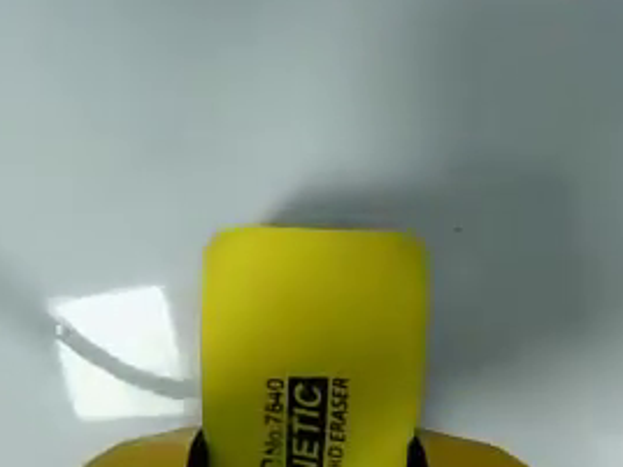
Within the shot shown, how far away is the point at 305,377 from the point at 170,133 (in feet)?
0.29

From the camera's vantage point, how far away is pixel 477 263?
0.487 feet

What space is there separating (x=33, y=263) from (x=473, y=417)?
155mm

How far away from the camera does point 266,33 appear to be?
0.476 feet

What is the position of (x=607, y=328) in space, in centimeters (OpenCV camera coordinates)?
(10.6, 3.5, 15.1)

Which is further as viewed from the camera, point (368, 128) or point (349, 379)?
point (368, 128)

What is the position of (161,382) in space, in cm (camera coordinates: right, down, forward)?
(-4.8, 4.8, 14.7)

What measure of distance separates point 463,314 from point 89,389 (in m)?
0.12

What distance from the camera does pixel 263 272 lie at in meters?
0.10

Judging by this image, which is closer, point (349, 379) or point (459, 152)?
point (349, 379)

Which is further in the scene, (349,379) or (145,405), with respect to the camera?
(145,405)

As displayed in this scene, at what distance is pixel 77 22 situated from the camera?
0.14 m

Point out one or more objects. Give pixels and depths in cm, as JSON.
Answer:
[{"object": "eraser", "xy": [314, 400], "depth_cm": 9.6}]

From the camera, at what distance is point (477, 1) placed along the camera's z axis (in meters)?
0.15

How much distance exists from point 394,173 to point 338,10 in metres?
0.06

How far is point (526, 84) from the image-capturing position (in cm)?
14.8

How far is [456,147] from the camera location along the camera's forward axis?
148 millimetres

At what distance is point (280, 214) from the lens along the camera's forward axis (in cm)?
14.7
